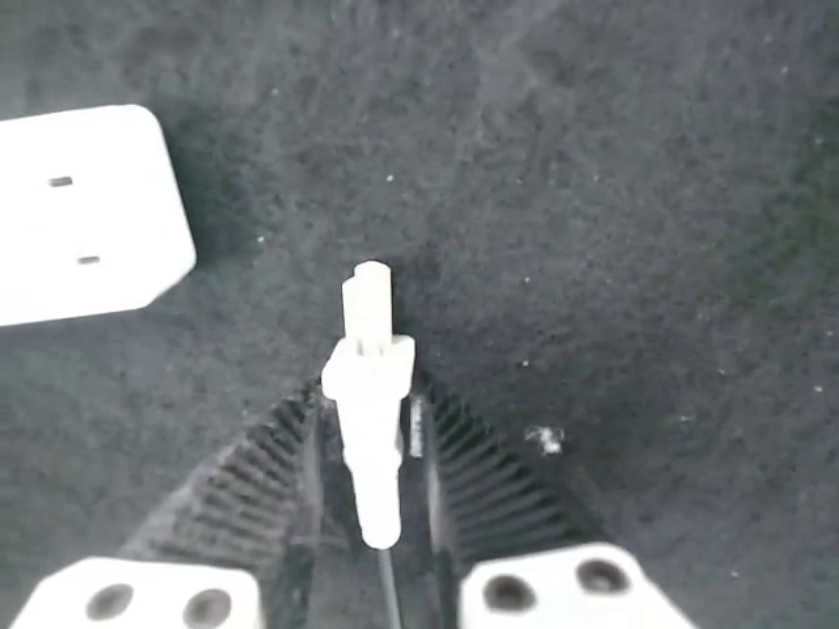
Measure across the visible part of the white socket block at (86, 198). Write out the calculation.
Physical span ≈ 3.0 cm
Edge pixels: (75, 111), (101, 314)
Apparent span = √((101 - 75)² + (314 - 111)²) = 205 px
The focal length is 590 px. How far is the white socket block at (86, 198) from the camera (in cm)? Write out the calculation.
Depth = focal length × physical span / apparent span = 590 × 3.0 / 205 = 8.6 cm
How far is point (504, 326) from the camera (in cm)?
11.3
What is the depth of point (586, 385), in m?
0.117
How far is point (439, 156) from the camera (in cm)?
10.3
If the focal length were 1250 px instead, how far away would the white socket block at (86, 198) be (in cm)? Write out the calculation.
Depth = focal length × physical span / apparent span = 1250 × 3.0 / 205 = 18.3 cm
